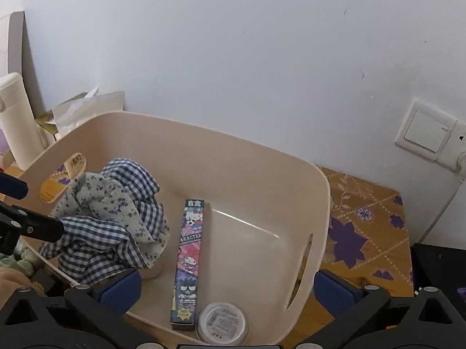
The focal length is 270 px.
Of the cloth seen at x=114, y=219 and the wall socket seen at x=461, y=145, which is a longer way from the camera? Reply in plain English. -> It would be the wall socket.
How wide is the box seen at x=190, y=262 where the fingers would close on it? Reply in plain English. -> Maybe 0.9 inches.
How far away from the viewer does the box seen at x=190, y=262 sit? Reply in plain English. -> 10.8 inches, roughly.
